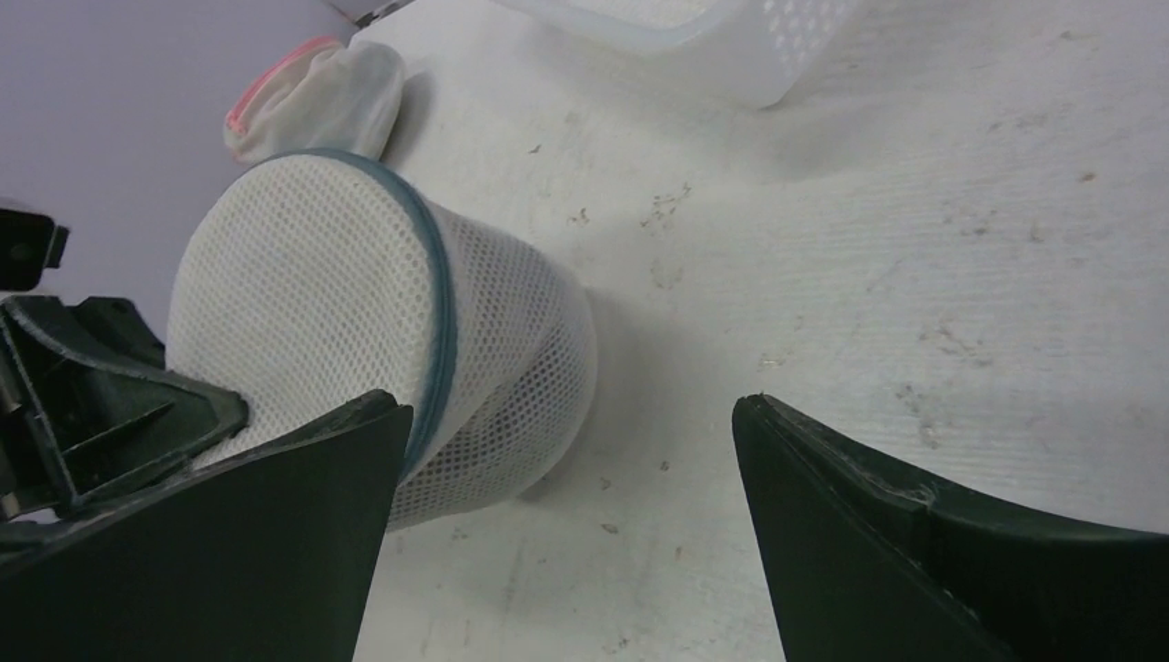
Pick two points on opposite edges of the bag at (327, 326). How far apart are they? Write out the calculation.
Actual span ≈ 20.3 cm
Opposite edges: (176, 278), (586, 410)
Span in the image = √((586 − 176)² + (410 − 278)²) = 431 px
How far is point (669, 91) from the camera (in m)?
0.405
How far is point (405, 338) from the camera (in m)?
0.221
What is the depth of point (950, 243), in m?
0.263
